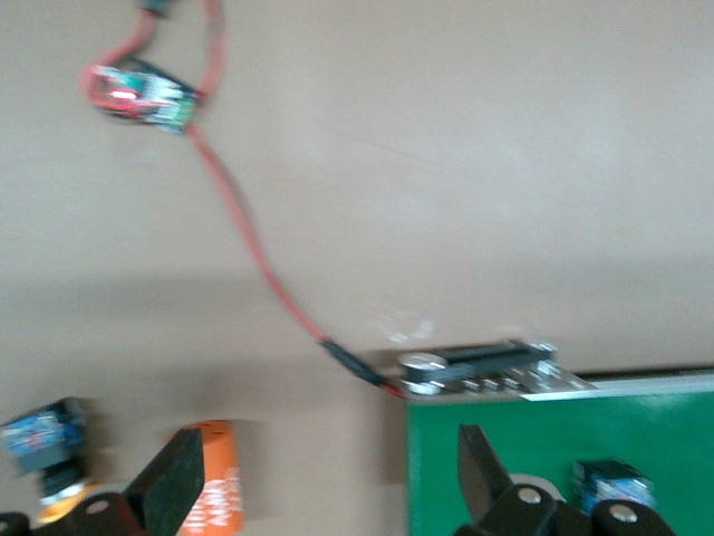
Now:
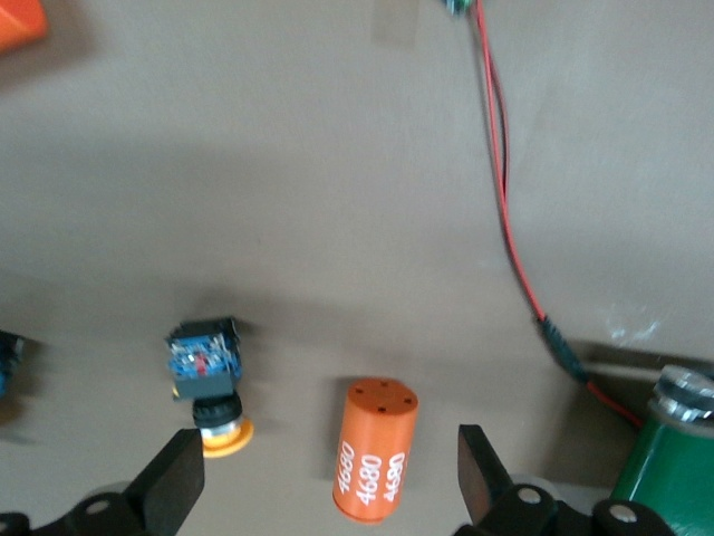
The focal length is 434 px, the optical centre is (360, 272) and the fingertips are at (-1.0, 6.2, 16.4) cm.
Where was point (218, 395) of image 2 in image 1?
[55, 464]
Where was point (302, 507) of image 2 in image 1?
out of view
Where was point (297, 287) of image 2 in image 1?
[117, 360]
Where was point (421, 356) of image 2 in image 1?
[237, 396]
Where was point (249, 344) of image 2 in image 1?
[89, 417]
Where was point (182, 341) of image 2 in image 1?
[15, 424]
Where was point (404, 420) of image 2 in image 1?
[211, 449]
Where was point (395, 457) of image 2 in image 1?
[210, 484]
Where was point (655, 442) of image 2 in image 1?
[410, 420]
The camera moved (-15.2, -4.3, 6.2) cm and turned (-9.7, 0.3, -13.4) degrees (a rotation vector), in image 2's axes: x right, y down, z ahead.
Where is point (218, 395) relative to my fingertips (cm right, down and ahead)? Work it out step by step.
Match in image 1: (55, 464)
Lens distortion: small
Corrected for the turn = (55, 464) rotated by (9.7, -0.3, 13.4) degrees = (39, 311)
Parallax in x = 39 - 218 = -179 px
Pixels from centre = 39 - 360 = -321 px
Depth = (focal length × move right - pixels from centre × move ahead) / parallax = (434 × (-15.2) - (-321) × 6.2) / (-179) = (-6596.8 - (-1990.2)) / (-179) = -4606.6 / (-179) = 25.7 cm
Right of the camera = (x - centre x) × depth / focal length = (218 - 360) × 25.7 / 434 = -8.4 cm
Down from the camera = (y - centre y) × depth / focal length = (395 - 272) × 25.7 / 434 = 7.3 cm
From the fingertips = (right, down, depth) - fingertips = (-8.4, 7.3, 25.7) - (-1.0, 6.2, 16.4) = (-7.4, 1.1, 9.3) cm
Between the fingers? no
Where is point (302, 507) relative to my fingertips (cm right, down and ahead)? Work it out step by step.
Match in image 1: out of view, so can't triangulate
Estimated depth ≈ 31.7 cm
Right of the camera = (x - centre x) × depth / focal length = (302 - 360) × 31.7 / 434 = -4.2 cm
Down from the camera = (y - centre y) × depth / focal length = (507 - 272) × 31.7 / 434 = 17.2 cm
From the fingertips = (right, down, depth) - fingertips = (-4.2, 17.2, 31.7) - (-1.0, 6.2, 16.4) = (-3.2, 11.0, 15.3) cm
Between the fingers? no
